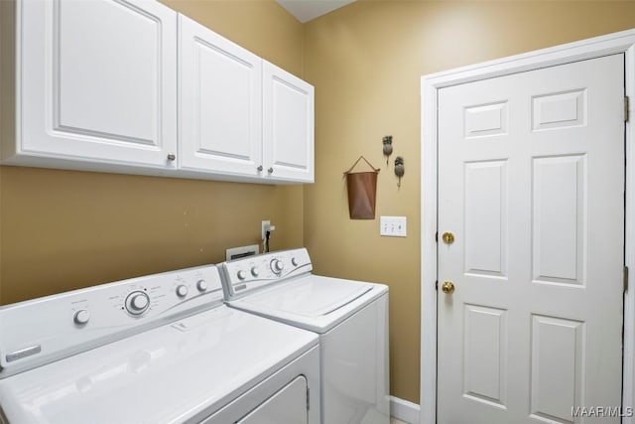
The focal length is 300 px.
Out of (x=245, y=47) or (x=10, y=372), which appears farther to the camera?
(x=245, y=47)

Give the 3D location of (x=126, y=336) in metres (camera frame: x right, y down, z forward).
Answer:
(-0.69, 0.45, 1.08)

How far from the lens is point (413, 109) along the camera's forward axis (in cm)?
193

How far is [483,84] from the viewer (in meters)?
1.72

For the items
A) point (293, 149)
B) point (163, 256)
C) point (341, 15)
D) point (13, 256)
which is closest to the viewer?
point (13, 256)

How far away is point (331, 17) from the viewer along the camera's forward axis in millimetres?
2271

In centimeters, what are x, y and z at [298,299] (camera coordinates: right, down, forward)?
(-10, 44, 151)

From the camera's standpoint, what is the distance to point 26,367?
0.86 m

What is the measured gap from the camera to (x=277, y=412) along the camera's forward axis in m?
0.94

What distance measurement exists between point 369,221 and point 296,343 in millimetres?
1197

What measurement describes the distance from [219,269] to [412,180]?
4.22 feet

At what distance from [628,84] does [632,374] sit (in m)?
1.36

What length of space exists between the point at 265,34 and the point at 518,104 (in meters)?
1.65

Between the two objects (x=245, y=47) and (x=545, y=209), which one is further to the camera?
(x=245, y=47)

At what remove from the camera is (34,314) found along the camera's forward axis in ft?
2.94

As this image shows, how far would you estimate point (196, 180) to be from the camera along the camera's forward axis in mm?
1646

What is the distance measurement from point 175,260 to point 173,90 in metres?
0.83

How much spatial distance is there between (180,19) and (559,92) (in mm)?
1838

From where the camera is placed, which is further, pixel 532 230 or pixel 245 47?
pixel 245 47

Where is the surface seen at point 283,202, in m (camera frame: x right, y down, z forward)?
(-0.26, -0.08, 2.26)

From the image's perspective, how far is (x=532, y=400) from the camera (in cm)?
162

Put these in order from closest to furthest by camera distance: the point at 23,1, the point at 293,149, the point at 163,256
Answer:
1. the point at 23,1
2. the point at 163,256
3. the point at 293,149

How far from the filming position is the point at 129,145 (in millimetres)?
1048
